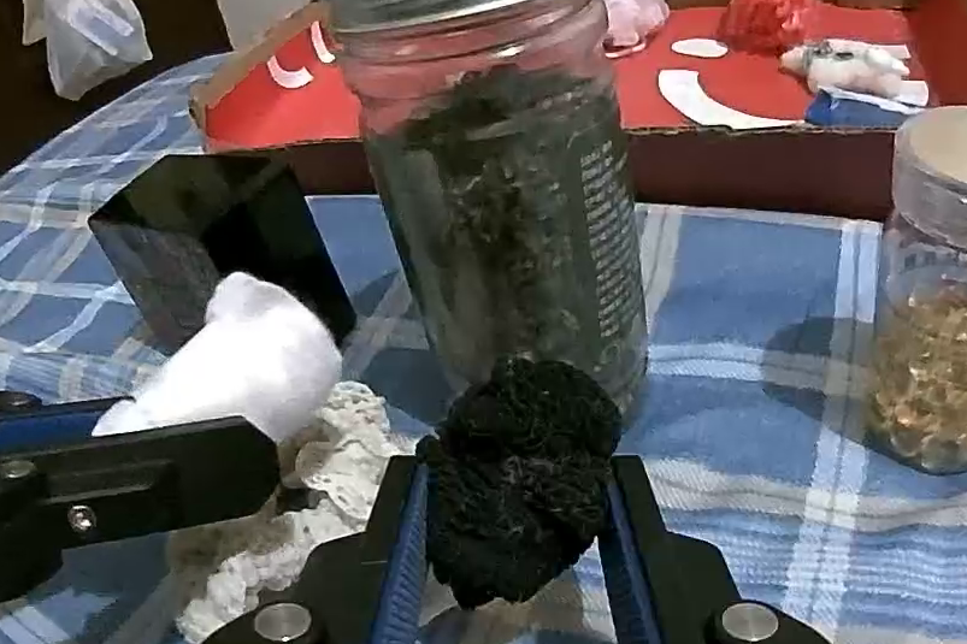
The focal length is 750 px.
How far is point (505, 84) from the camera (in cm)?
13.4
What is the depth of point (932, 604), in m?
0.128
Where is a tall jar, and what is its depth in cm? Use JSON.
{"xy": [471, 35], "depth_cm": 12.7}
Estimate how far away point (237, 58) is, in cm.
33.8
